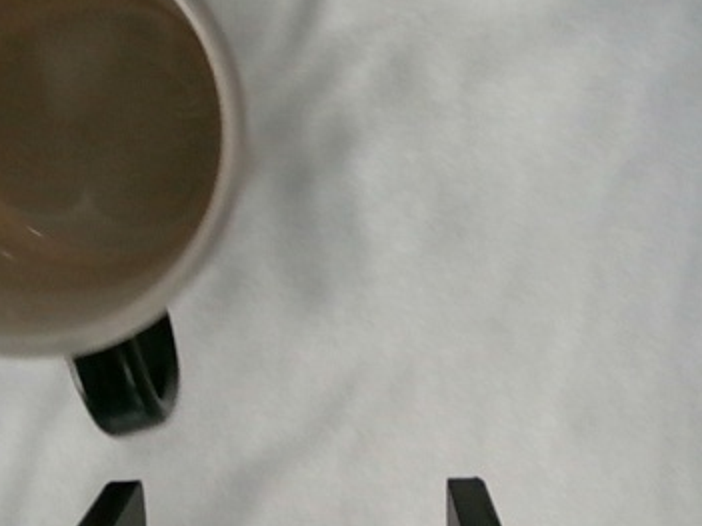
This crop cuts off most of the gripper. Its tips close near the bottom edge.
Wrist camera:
From the lens, the glossy white wrinkled fabric cloth located at (603, 147) is about 26 cm away.
The in-plane displacement between the gripper axis and the off-white round ceramic mug located at (7, 125) amounts to 9 cm left and 8 cm up.
Lining my fingers up with the glossy white wrinkled fabric cloth located at (603, 147) takes a sideways move of 10 cm right.
